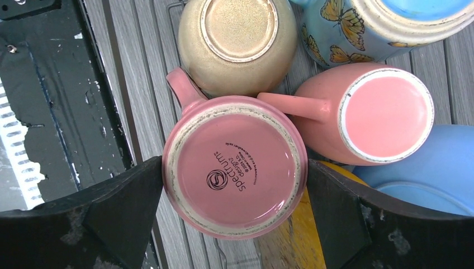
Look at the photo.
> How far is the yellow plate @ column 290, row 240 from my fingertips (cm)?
Looks like 10.2 cm.
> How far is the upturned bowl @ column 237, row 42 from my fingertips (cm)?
Looks like 9.3 cm.
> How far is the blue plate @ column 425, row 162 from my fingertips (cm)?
Looks like 13.2 cm.
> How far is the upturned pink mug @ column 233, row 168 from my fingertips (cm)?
Looks like 1.5 cm.
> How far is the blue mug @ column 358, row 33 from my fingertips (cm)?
Looks like 11.2 cm.
